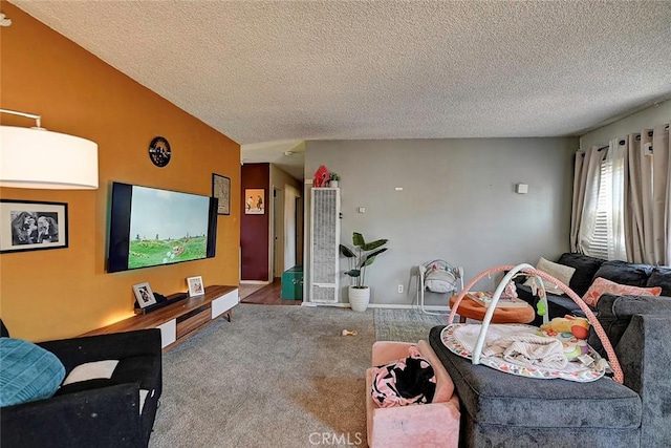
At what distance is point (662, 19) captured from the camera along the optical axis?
1.73 meters

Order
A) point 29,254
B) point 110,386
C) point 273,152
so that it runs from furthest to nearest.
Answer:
point 273,152, point 29,254, point 110,386

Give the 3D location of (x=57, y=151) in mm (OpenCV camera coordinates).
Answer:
(-1302, -338, 1410)

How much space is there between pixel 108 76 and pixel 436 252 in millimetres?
4085

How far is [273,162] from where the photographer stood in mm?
5930

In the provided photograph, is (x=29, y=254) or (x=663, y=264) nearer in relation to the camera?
(x=29, y=254)

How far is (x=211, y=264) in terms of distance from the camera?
3.79 metres

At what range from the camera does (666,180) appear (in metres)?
2.74

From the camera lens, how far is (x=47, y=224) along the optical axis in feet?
6.08

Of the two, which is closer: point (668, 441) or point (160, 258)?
point (668, 441)

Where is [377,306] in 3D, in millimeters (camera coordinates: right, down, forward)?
(616, 1201, 4371)

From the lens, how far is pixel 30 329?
177 centimetres

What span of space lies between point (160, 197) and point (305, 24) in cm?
189

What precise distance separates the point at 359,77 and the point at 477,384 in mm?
2243

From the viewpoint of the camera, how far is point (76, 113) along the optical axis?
6.73ft

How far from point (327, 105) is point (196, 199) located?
168cm

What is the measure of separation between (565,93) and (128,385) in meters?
3.77

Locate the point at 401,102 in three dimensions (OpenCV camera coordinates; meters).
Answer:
(0.64, -1.20, 2.96)

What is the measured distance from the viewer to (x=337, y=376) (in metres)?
2.36

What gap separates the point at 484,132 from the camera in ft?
13.1

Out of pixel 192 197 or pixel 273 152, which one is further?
pixel 273 152

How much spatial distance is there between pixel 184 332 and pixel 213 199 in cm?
145

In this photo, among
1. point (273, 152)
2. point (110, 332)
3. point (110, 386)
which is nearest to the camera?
point (110, 386)
